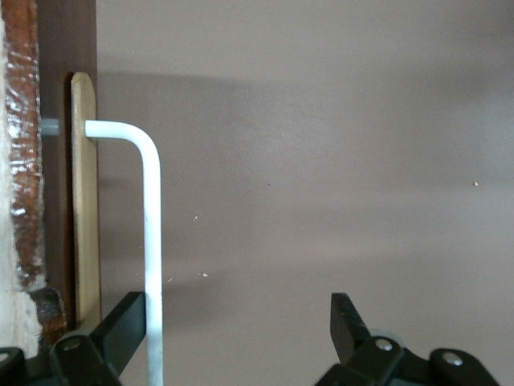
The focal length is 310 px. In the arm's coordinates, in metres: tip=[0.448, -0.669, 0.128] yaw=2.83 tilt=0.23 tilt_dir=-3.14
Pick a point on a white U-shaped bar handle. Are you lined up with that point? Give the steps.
White U-shaped bar handle: at (97, 129)
Spot straight below the gripper: (218, 259)
Gap right in the image ≈ -0.064 m
Gap up in the image ≈ 0.094 m
Image right, in the arm's axes = (cos(yaw), sin(yaw)) = (cos(2.83), sin(2.83)) = (-0.952, 0.307)
Image up, in the arm's axes = (-sin(yaw), cos(yaw)) = (-0.307, -0.952)
Move = gap right × image right + gap up × image up = -0.064 × (-0.952, 0.307) + 0.094 × (-0.307, -0.952) = (0.032, -0.109) m
Goal = tip + move = (0.448, -0.669) + (0.032, -0.109) = (0.480, -0.778) m
Length of the move = √(0.032² + (-0.109)²) = 0.114 m
Lined up (within 0.02 m)? 0.114 ≥ 0.02, so no
